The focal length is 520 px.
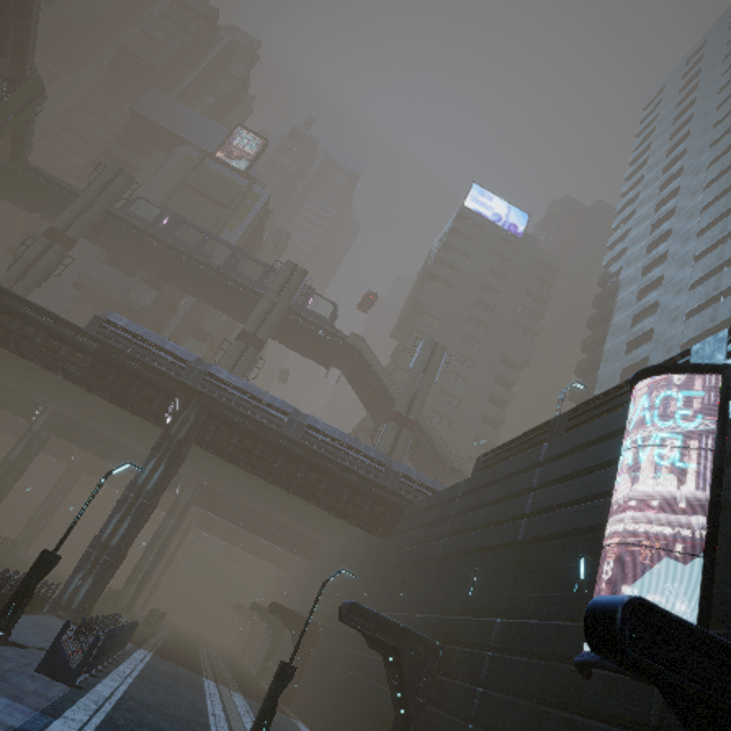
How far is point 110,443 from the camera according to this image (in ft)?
146

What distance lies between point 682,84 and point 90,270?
2746 inches

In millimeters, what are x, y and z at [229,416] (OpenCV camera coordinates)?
(-7308, 2799, 27744)

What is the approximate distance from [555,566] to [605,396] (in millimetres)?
5768

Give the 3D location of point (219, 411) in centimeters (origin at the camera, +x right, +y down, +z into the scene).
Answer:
(-782, 253, 2770)

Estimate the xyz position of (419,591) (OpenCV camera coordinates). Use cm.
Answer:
(224, 957, 2152)

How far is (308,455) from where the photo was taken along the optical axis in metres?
28.8

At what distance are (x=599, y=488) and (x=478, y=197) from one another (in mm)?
70573

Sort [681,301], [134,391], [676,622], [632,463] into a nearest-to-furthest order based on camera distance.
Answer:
[676,622] → [632,463] → [134,391] → [681,301]

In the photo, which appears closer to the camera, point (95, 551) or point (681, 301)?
point (95, 551)

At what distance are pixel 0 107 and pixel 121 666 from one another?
128 ft

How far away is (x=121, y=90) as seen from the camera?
80.4 metres

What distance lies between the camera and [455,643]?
53.8 ft

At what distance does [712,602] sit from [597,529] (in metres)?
4.35

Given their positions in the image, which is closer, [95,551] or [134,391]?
[95,551]

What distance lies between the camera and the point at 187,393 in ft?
92.7

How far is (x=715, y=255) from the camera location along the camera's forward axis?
40.1m

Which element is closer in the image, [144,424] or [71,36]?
[144,424]

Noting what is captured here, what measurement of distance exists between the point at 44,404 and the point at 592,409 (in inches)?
1816

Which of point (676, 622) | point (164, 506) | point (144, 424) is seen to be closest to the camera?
point (676, 622)

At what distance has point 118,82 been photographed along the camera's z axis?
8030 centimetres

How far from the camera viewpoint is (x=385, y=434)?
1651 inches

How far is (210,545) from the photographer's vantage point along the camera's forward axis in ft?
246
